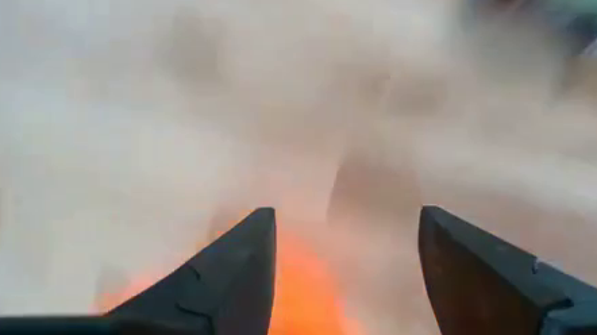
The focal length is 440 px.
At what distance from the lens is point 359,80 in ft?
0.804

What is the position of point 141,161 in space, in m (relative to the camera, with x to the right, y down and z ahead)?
(-0.093, -0.004, 0.263)

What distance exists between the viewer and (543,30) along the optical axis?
23.2cm

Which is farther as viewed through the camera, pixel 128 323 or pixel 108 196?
pixel 108 196

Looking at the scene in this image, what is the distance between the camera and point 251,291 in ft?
0.264

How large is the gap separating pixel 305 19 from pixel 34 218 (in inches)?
8.05

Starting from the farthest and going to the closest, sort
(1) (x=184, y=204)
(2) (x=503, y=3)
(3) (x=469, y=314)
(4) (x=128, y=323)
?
(1) (x=184, y=204), (2) (x=503, y=3), (3) (x=469, y=314), (4) (x=128, y=323)

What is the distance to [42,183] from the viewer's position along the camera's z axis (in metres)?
0.271

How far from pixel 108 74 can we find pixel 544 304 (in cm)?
25.1

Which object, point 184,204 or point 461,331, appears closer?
point 461,331

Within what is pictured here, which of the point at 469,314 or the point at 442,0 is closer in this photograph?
the point at 469,314

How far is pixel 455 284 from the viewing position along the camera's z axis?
84mm

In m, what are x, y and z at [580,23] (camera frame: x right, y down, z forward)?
(0.153, -0.078, 0.230)

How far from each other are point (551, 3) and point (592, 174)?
3.98 inches

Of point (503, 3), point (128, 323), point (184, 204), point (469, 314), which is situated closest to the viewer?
point (128, 323)

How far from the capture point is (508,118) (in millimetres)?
244

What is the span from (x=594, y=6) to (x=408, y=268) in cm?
17.9

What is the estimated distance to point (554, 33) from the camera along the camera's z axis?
0.232m

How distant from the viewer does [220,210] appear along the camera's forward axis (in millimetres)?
267

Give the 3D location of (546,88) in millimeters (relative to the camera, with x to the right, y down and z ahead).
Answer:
(139, -44, 239)

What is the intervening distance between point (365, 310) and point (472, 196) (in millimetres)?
96

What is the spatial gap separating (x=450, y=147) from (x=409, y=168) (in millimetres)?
26

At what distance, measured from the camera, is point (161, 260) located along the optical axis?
277mm
